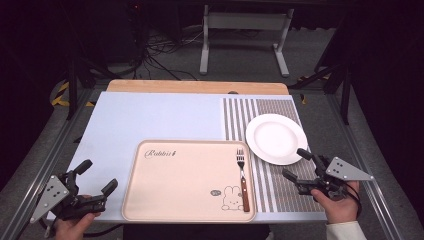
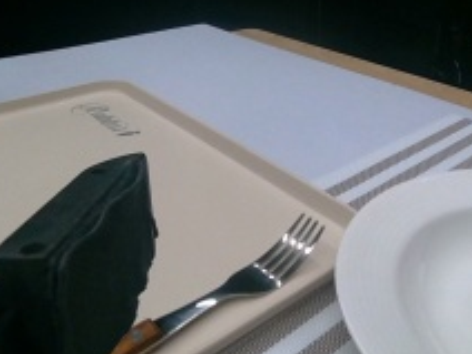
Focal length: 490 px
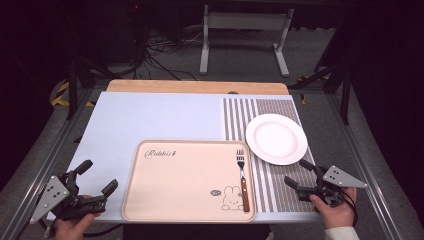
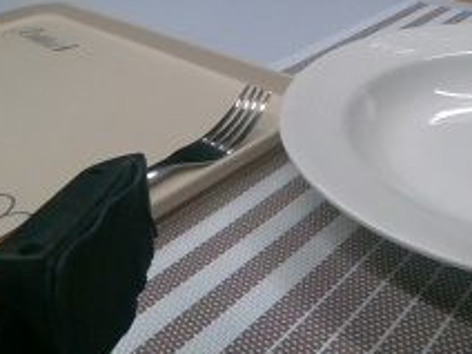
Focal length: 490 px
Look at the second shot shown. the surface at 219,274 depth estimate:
27.8 cm
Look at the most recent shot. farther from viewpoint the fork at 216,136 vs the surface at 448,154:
The fork at 216,136
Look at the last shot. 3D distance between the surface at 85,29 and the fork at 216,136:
25.1 cm
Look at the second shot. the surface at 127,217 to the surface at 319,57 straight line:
63.5 cm
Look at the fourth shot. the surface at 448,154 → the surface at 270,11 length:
28.3 cm
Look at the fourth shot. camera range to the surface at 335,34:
38.7 cm
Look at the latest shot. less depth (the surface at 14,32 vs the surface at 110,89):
The surface at 110,89
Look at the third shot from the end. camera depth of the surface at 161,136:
43.3 cm
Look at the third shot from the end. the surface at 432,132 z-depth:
42.5 cm
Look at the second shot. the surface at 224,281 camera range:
27.3 cm
